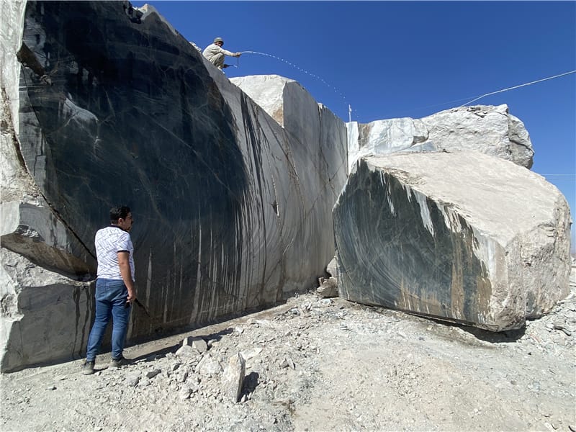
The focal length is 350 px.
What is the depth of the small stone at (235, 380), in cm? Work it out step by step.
Edge pixels: (239, 352), (230, 401)
Physical size ~ 23.8 cm
Apparent size = sqrt((239 - 230)**2 + (401 - 352)**2) = 50 px
Depth = focal length * physical size / apparent size = 350 * 23.8 / 50 = 166.6 cm
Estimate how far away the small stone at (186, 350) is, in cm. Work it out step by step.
Edge pixels: (175, 353), (199, 353)
Physical size ~ 14.7 cm
Apparent size = 199 - 175 = 24 px
Depth = focal length * physical size / apparent size = 350 * 14.7 / 24 = 214.4 cm
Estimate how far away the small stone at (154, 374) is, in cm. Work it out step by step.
Edge pixels: (145, 376), (161, 371)
Physical size ~ 8.6 cm
Apparent size = sqrt((161 - 145)**2 + (376 - 371)**2) = 17 px
Depth = focal length * physical size / apparent size = 350 * 8.6 / 17 = 177.1 cm
